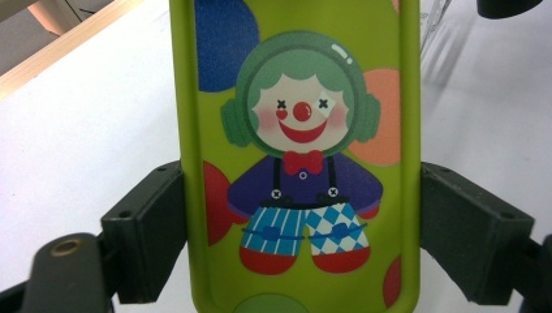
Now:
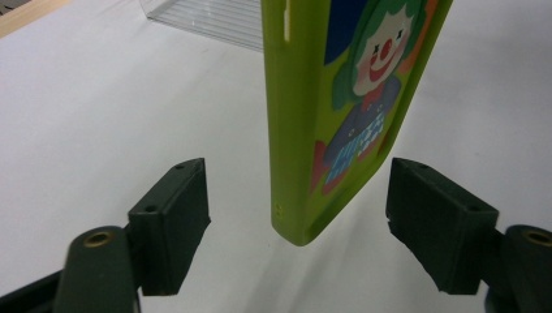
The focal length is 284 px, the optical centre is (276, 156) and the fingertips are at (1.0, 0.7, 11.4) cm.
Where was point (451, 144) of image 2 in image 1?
[497, 147]
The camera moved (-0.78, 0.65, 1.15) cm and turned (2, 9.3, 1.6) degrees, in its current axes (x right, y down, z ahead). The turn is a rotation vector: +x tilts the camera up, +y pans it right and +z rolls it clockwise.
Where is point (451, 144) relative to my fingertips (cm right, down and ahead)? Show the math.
Same point in image 1: (497, 147)
Lens distortion: small, but the point shifts too little to triangulate reliably
Depth ≈ 20.8 cm
Right of the camera ≈ 13.0 cm
Down from the camera ≈ -0.9 cm
From the fingertips = (right, down, depth) − fingertips = (13.0, -0.9, 20.8) − (1.0, 0.7, 11.4) = (12.0, -1.6, 9.4) cm
Would closing now pinch that exact spot? no
